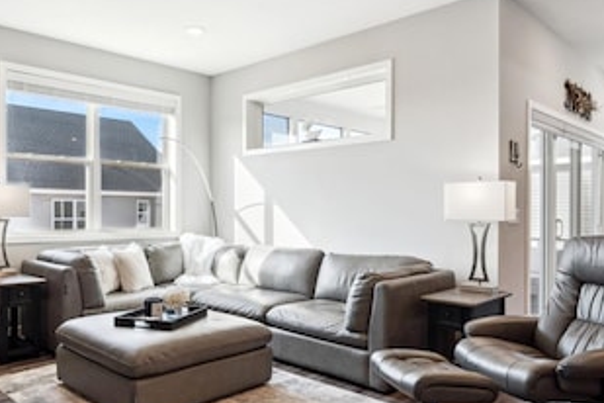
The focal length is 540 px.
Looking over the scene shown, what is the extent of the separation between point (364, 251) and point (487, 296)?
140cm

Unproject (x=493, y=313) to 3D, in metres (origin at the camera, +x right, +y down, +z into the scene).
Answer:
(1.34, 0.80, 3.88)

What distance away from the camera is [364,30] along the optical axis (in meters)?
4.96

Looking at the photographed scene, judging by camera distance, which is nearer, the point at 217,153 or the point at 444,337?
the point at 444,337

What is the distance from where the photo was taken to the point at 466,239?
13.9ft

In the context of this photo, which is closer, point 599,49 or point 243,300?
point 243,300

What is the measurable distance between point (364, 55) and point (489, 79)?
1241 mm

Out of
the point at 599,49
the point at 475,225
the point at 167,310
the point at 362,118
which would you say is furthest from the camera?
the point at 362,118

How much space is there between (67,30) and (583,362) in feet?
15.5

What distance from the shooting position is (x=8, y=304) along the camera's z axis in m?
3.99

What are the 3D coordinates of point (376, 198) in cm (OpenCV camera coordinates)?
(64, -2, 483)

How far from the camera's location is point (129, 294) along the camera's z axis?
15.4 feet

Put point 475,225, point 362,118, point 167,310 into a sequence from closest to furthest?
point 167,310
point 475,225
point 362,118

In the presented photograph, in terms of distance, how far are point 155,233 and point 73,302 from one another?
1902 mm

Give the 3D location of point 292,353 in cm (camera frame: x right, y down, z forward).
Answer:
(-8, 114, 402)

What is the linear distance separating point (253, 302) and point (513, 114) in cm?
252

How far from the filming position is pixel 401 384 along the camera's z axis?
8.44 ft

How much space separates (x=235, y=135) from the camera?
618 cm

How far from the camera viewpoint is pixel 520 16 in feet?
14.5

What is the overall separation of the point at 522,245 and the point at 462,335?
3.76ft

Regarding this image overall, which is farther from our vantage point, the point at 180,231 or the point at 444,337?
the point at 180,231

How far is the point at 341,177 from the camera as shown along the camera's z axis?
5093mm

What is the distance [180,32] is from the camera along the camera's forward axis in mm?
4919
